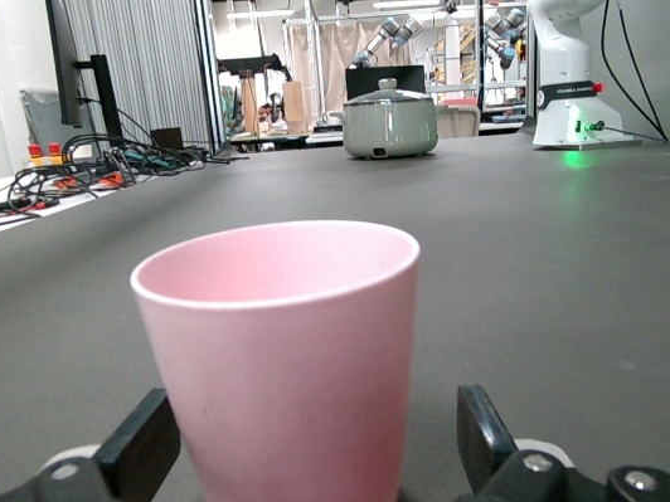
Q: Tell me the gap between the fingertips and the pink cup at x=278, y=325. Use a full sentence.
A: Right now, the pink cup at x=278, y=325 is 3.3 inches from the gripper tips.
